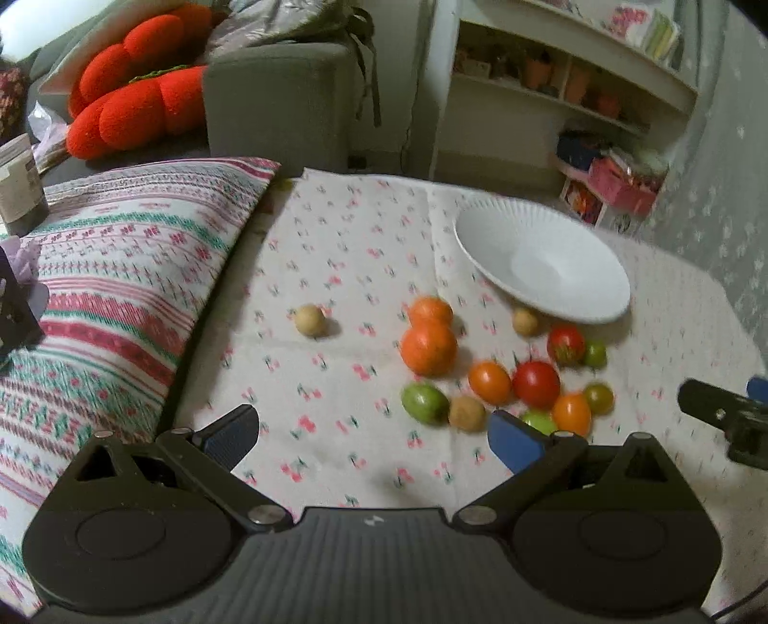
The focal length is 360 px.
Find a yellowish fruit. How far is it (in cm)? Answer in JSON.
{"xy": [310, 319], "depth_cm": 28.9}
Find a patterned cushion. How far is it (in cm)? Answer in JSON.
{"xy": [137, 243], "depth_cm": 26.0}
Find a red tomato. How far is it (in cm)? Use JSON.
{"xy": [534, 380], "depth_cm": 25.1}
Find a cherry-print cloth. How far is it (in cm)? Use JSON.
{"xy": [355, 247], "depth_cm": 38.7}
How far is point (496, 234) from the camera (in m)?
0.395
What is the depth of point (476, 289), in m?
0.357
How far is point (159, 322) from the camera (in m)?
0.230
